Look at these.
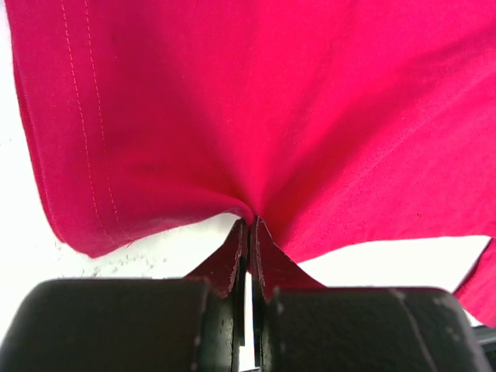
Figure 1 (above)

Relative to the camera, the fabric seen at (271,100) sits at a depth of 6in.
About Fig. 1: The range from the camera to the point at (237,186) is 6in.
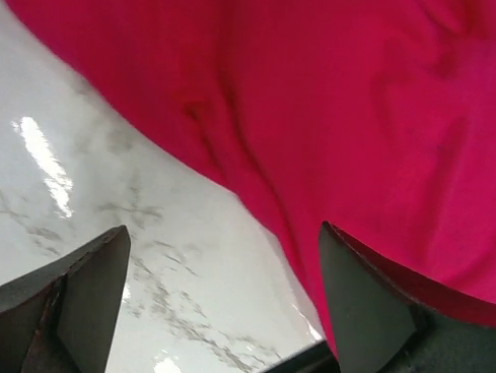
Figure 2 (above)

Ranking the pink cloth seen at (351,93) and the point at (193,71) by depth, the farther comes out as the pink cloth seen at (351,93).
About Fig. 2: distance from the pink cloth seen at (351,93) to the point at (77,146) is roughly 6in
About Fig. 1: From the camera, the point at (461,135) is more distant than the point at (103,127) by 4in.
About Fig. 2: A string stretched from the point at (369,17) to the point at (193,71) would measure 4in.
